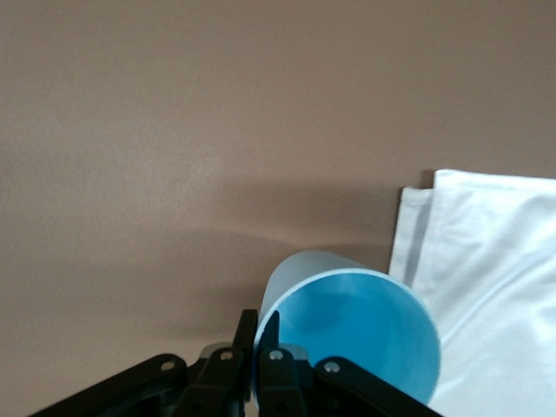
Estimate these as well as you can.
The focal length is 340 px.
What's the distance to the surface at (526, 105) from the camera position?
9.2 in, roughly.
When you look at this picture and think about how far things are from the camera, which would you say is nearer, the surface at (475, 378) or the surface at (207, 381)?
That's the surface at (207, 381).
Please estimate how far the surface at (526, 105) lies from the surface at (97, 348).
About 13.6 in apart.
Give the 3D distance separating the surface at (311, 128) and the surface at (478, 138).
My estimate is 4.6 in.
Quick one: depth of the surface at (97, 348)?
Close to 9.1 in.
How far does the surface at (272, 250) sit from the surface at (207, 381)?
Approximately 5.4 in.
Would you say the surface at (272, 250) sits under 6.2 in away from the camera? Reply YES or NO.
NO
